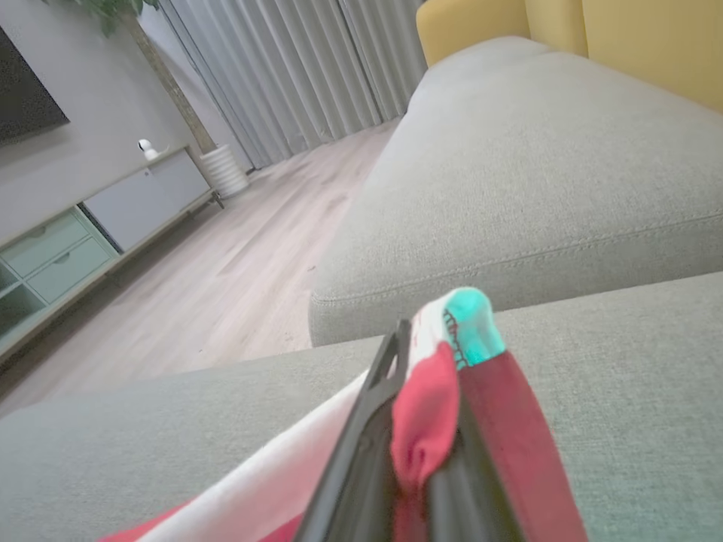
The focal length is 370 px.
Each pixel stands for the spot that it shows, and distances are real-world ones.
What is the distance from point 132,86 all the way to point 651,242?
3.49m

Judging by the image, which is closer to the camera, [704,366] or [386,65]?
[704,366]

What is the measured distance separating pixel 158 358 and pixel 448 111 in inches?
46.40

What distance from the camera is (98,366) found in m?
1.46

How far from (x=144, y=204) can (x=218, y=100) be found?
171.6 cm

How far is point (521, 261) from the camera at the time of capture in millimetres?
344

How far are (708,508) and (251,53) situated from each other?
156.13 inches

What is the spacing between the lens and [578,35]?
1.11m

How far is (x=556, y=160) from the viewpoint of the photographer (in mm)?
416

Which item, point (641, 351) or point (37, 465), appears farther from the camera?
point (37, 465)

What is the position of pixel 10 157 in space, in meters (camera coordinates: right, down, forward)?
(-1.841, -0.594, 2.153)

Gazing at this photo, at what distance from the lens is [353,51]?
3.21m

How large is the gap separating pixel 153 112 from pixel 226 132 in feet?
2.44

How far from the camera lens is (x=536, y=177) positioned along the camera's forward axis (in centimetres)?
40.5

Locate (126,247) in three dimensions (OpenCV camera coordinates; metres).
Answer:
(-1.291, -0.125, 2.218)

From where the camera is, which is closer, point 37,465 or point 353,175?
point 37,465

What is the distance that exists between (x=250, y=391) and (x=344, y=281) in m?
0.19

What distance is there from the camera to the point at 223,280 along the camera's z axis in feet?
5.49

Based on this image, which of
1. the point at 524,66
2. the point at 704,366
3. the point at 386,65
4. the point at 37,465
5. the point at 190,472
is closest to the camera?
the point at 704,366

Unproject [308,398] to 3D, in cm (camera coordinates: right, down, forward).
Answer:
(-3.5, 8.4, 24.3)

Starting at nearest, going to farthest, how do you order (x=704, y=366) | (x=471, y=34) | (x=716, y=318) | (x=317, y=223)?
(x=704, y=366) → (x=716, y=318) → (x=317, y=223) → (x=471, y=34)

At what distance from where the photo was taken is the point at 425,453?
6.1 cm

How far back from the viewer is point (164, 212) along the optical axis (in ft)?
8.23
